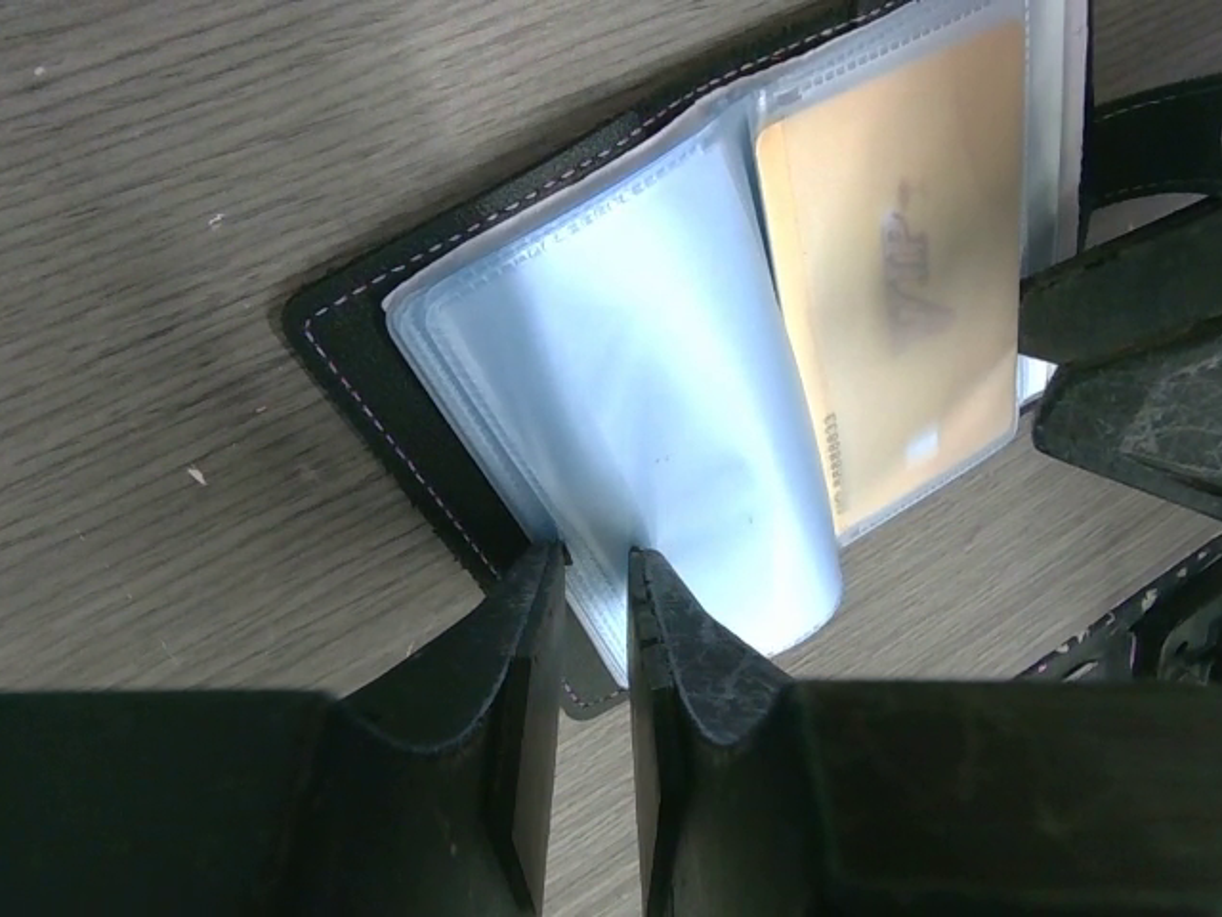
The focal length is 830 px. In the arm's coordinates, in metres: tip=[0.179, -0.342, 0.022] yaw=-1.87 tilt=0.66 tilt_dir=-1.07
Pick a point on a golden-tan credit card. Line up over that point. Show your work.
Golden-tan credit card: at (888, 167)
Spot straight below the gripper: (591, 562)
Gap right in the image ≈ 0.055 m
Gap up in the image ≈ 0.066 m
Image right, in the arm's axes = (cos(yaw), sin(yaw)) = (cos(-1.87), sin(-1.87)) = (-0.295, -0.956)
Image up, in the arm's axes = (-sin(yaw), cos(yaw)) = (0.956, -0.295)
Move = gap right · image right + gap up · image up = 0.055 · (-0.295, -0.956) + 0.066 · (0.956, -0.295) = (0.047, -0.072) m
Target = tip + move = (0.179, -0.342) + (0.047, -0.072) = (0.226, -0.414) m
Length of the move = √(0.047² + (-0.072)²) = 0.086 m
Lined up to begin with (within 0.02 m)? 0.086 ≥ 0.02, so no
